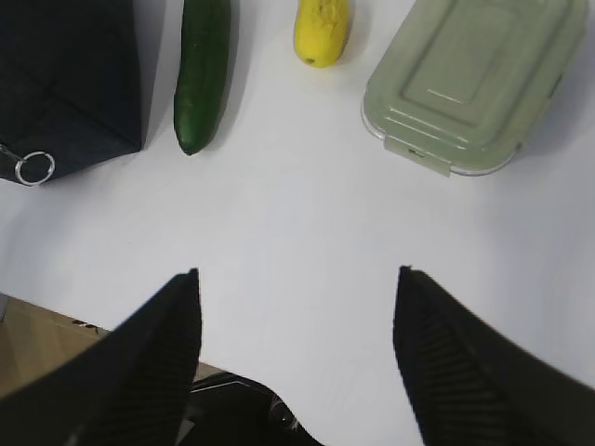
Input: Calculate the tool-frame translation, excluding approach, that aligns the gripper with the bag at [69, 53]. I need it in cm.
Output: left: 15.8; up: 3.6
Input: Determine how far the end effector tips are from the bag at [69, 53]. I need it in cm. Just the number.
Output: 30.1
